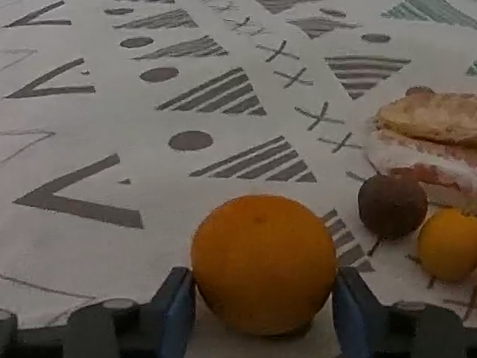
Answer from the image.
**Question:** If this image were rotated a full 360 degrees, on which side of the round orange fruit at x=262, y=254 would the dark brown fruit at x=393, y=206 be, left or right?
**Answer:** right

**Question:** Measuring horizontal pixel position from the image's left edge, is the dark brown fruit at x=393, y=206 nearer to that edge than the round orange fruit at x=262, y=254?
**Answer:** no

